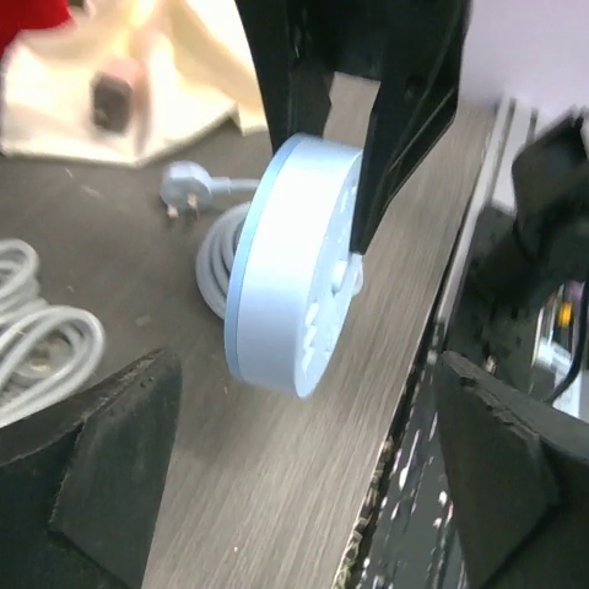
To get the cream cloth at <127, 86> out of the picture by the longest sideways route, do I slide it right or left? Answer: right
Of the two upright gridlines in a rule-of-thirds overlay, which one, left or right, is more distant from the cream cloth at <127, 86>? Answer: right
